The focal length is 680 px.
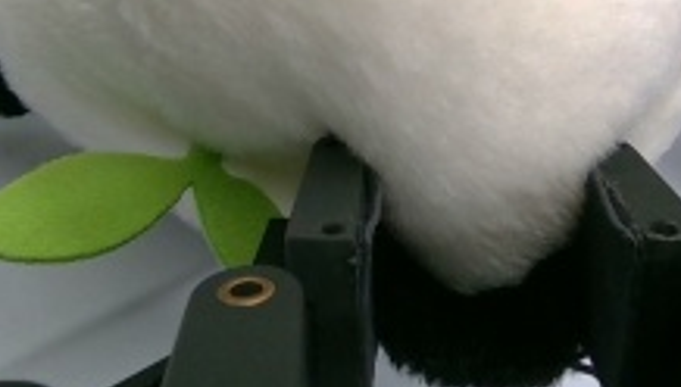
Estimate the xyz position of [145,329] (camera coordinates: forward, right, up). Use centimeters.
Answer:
(15.5, -4.2, -2.9)

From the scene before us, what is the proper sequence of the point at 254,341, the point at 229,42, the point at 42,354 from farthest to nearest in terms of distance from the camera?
1. the point at 42,354
2. the point at 229,42
3. the point at 254,341

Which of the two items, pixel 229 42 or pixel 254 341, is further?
pixel 229 42

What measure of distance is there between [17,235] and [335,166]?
0.046m

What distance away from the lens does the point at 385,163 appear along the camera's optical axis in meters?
0.090

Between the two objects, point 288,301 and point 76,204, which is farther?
point 76,204

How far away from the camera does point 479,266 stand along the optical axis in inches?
3.63

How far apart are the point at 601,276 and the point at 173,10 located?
0.064m

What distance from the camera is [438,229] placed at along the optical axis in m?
0.091

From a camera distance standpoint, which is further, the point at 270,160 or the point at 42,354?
the point at 42,354

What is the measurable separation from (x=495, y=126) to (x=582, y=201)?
0.68 inches

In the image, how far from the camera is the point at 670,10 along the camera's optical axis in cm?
8.4

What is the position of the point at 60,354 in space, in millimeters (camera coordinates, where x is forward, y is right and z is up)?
(146, -56, -32)

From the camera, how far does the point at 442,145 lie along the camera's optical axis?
0.278 ft

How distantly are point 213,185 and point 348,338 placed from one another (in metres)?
0.046

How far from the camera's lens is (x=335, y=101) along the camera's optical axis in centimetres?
8.9

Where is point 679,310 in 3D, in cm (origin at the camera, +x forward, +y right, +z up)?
(7.3, 3.8, -1.3)

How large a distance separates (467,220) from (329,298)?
2.3 centimetres

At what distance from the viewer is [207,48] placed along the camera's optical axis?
0.092m

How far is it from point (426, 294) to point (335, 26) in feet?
0.127

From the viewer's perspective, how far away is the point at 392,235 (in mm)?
97

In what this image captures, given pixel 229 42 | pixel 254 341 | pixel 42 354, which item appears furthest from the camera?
pixel 42 354

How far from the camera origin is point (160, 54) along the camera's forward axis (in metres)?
0.096
